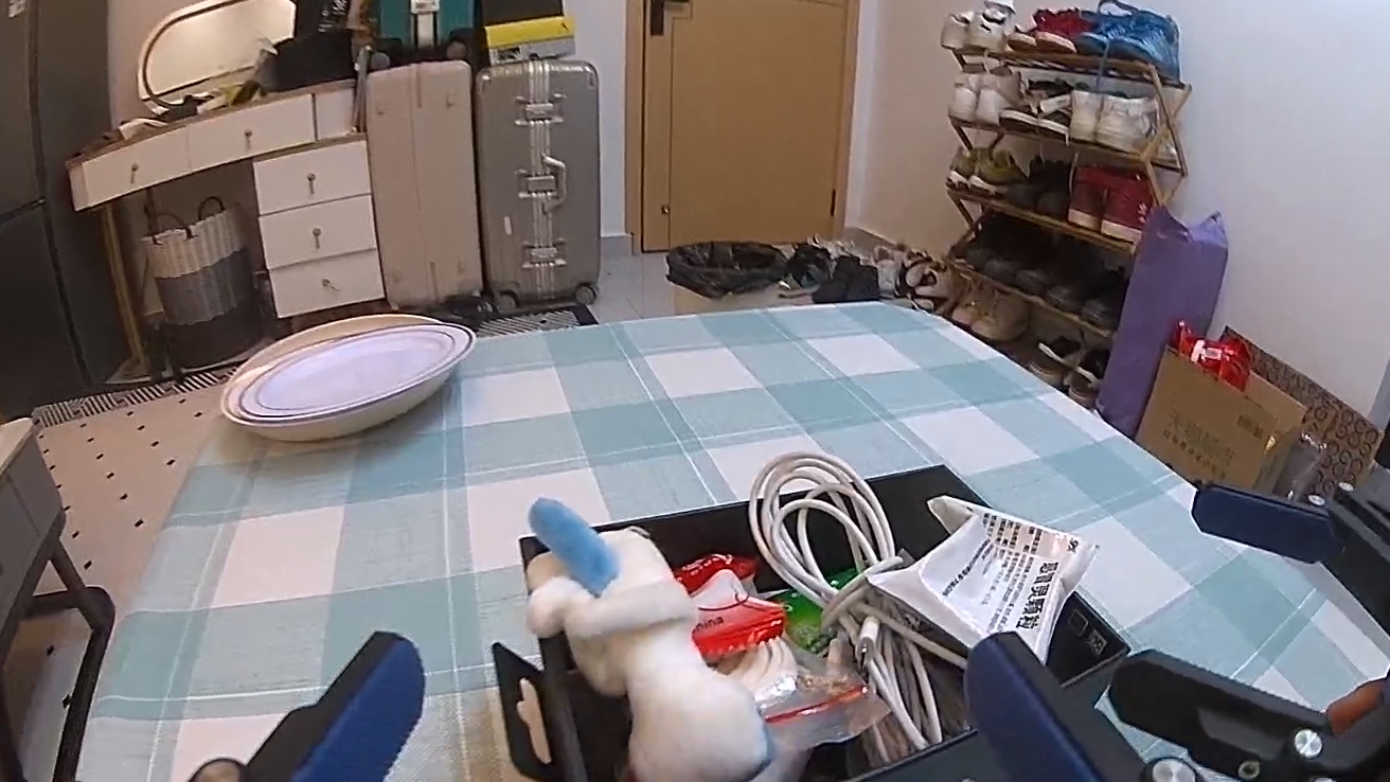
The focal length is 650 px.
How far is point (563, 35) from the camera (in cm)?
157.5
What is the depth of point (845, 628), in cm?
20.2
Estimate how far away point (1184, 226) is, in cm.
101.4
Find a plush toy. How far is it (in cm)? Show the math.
Location: (615, 597)
Edges: (587, 680), (694, 605)
Apparent size = √((694 - 587)² + (680 - 605)²) = 131 px
Physical size ≈ 3.7 cm
Depth = focal length × physical size / apparent size = 650 × 3.7 / 131 = 18.4 cm
